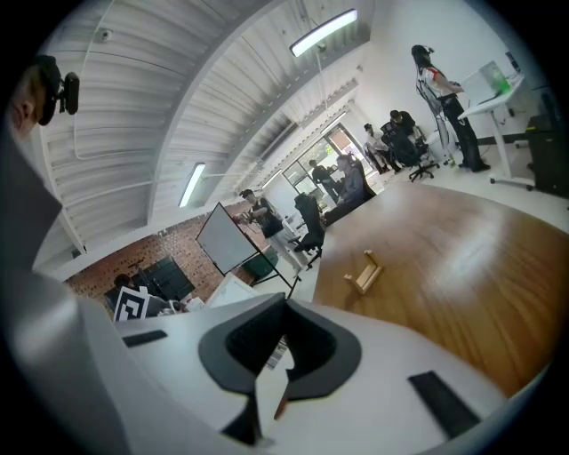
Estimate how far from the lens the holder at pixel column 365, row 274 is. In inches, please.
around 13 in
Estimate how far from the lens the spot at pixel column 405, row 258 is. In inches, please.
around 11 in
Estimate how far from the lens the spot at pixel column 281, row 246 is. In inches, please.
around 93 in
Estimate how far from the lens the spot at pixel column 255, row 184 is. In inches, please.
around 187 in
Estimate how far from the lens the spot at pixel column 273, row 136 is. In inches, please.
around 138 in
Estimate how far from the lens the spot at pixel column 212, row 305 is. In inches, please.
around 7 in
